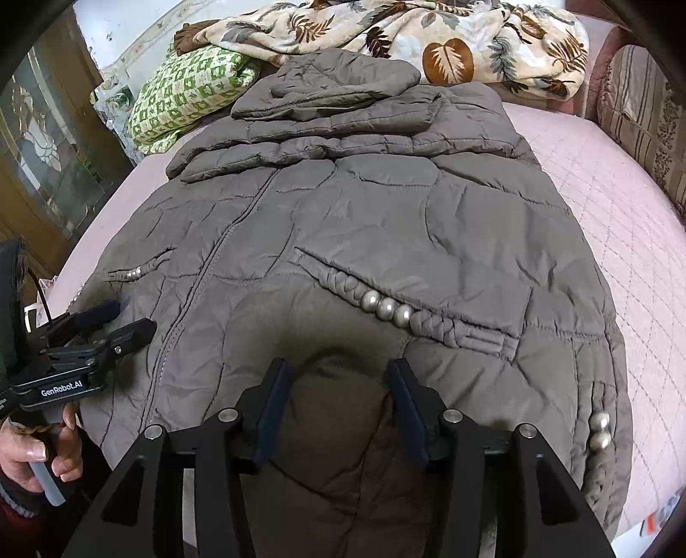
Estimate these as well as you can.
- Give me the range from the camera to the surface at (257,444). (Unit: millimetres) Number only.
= 68
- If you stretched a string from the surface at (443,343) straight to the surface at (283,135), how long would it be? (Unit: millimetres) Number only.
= 256
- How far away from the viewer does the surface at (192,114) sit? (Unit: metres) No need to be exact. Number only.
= 0.50
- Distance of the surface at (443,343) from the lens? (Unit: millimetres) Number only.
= 119
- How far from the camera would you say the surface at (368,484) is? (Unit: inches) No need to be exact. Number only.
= 4
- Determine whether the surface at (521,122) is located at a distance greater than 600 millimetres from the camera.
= No.
